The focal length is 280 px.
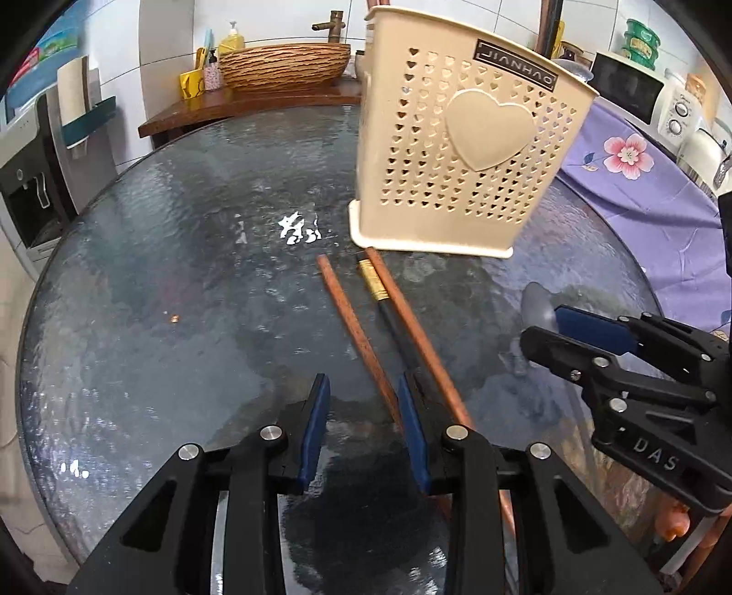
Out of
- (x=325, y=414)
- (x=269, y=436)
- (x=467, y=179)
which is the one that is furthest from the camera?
(x=467, y=179)

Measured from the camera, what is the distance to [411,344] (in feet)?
0.490

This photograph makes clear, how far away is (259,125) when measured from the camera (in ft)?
1.181

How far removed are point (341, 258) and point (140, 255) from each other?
166mm

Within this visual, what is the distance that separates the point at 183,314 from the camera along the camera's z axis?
0.473 ft

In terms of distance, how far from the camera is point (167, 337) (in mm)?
133

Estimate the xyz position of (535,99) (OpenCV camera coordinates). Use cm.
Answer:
(9.3, -11.4, 10.0)

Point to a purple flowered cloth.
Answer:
[650, 183]

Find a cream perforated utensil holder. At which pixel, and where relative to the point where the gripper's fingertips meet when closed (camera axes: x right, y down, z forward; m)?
(462, 151), offset (0.055, -0.122, 0.002)

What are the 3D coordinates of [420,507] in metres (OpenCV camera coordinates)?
(0.024, 0.089, 0.101)

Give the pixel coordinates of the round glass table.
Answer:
(160,275)

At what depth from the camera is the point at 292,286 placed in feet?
0.547

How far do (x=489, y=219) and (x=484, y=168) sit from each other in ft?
0.144

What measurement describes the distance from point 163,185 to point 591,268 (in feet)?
1.597

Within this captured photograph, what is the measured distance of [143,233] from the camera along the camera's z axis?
0.185 m

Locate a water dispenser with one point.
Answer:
[28,183]

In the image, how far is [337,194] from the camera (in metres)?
0.237

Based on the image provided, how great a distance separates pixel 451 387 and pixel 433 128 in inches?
5.28

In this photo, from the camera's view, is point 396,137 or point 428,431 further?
point 396,137

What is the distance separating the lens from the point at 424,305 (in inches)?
6.66

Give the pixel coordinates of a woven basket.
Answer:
(284, 64)

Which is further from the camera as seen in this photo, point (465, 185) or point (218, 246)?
point (218, 246)
